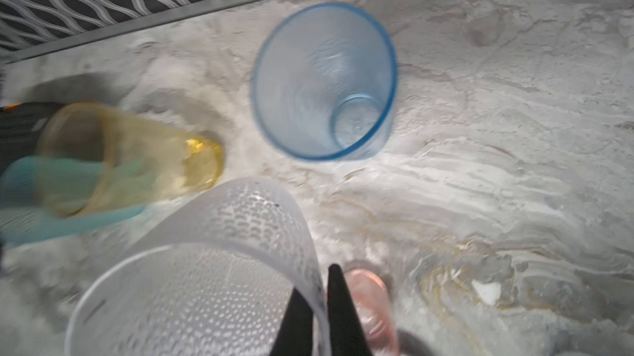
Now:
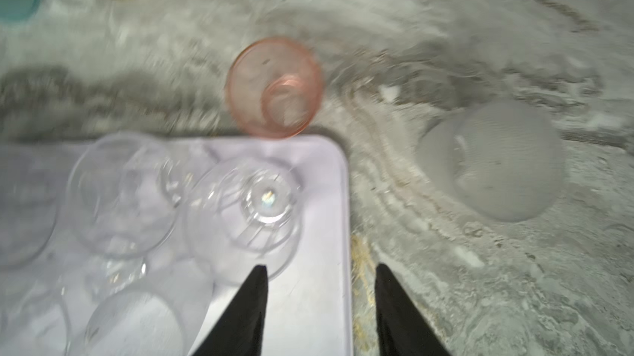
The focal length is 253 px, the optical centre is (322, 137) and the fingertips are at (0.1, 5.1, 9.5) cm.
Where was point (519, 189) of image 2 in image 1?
out of view
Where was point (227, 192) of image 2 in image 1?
out of view
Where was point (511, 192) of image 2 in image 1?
out of view
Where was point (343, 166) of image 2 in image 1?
out of view
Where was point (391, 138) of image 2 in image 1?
out of view
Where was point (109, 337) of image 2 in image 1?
out of view
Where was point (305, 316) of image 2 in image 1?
out of view
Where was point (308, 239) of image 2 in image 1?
out of view
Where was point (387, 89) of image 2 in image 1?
[484, 287]
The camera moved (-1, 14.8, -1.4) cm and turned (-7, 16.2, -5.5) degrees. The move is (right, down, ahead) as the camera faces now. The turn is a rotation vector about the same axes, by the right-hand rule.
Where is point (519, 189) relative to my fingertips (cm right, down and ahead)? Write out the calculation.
In image 1: out of view, so can't triangulate
Estimated depth ≈ 16.8 cm
Right of the camera ≈ 13.1 cm
Down from the camera ≈ 3.2 cm
Offset = (right, down, depth) - fingertips = (13.1, 3.2, 16.8) - (0.1, 5.1, 9.5) = (13.0, -1.9, 7.3) cm
Would the fingertips close on that exact spot? no
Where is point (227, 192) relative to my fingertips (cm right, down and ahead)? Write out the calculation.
In image 1: out of view, so can't triangulate
Estimated depth ≈ 26.4 cm
Right of the camera ≈ -9.9 cm
Down from the camera ≈ 5.3 cm
Offset = (right, down, depth) - fingertips = (-9.9, 5.3, 26.4) - (0.1, 5.1, 9.5) = (-10.0, 0.2, 16.9) cm
Would the fingertips close on that exact spot? no
